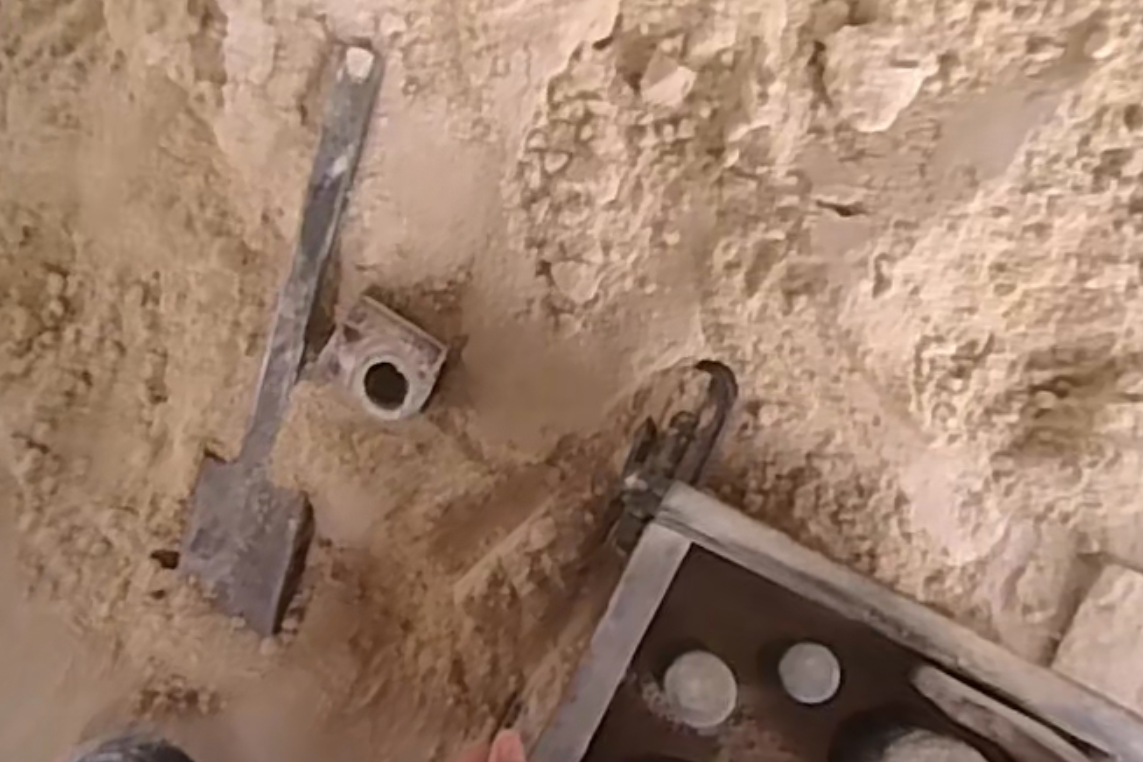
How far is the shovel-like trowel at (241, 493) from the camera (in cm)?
55.3
